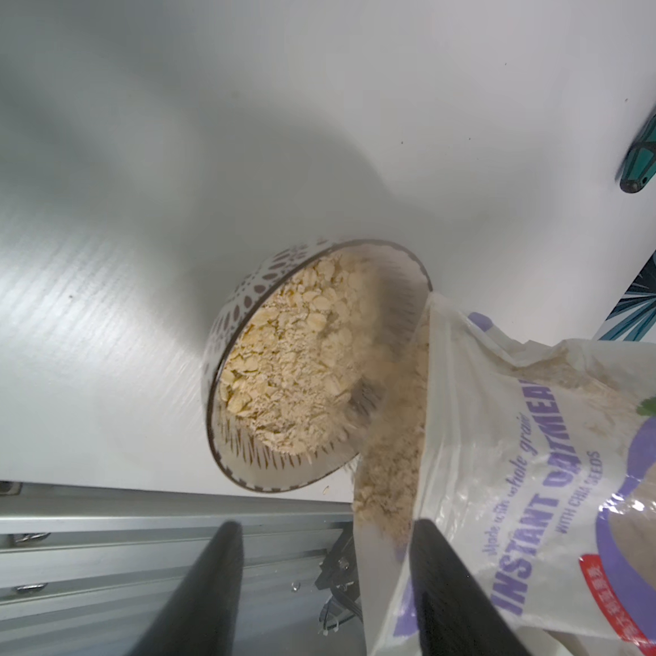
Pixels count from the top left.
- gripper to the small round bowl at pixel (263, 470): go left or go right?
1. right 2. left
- 2
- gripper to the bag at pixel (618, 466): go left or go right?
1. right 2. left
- 1
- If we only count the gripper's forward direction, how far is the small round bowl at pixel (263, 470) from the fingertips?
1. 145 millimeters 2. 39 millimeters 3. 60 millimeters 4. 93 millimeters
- 3
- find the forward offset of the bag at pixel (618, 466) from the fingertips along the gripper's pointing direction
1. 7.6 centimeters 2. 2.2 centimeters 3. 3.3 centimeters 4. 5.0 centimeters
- 3
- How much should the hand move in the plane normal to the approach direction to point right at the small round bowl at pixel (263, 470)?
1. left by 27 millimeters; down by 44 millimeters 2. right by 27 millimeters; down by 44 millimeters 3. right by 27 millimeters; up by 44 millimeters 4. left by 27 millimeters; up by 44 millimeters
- 1
